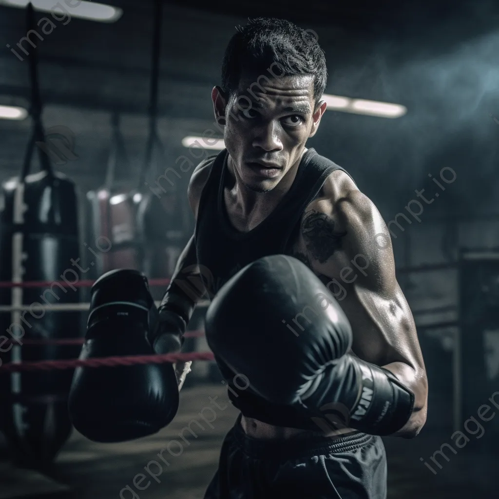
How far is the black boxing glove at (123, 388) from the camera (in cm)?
115.0
